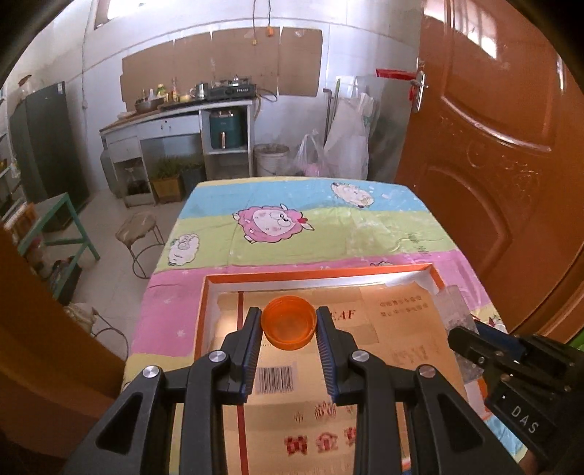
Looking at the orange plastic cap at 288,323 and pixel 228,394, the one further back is the orange plastic cap at 288,323.
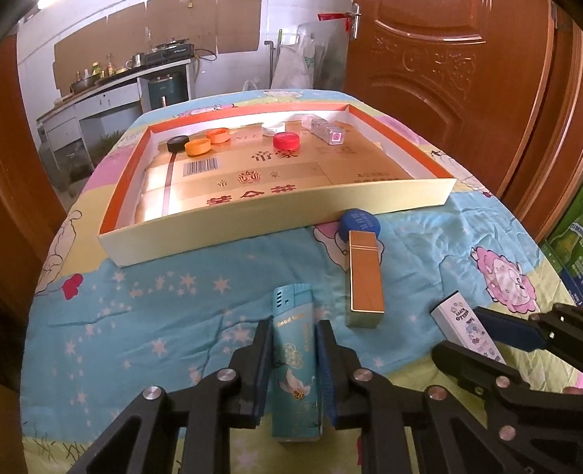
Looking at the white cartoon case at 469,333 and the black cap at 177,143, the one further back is the black cap.
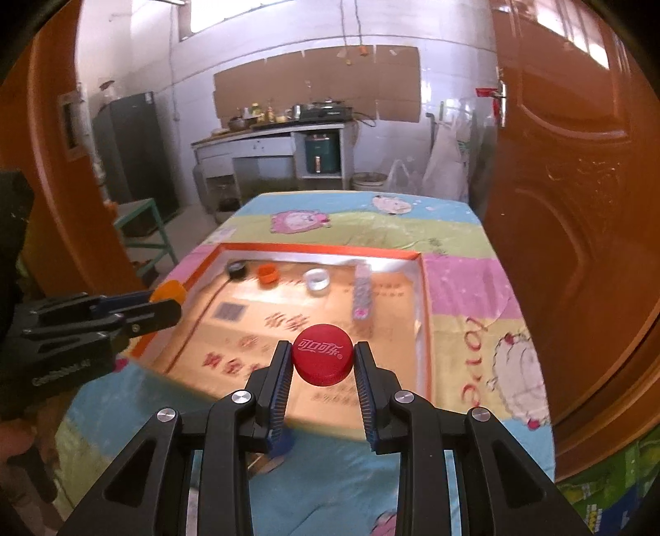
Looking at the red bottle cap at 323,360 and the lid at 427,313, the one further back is the lid.
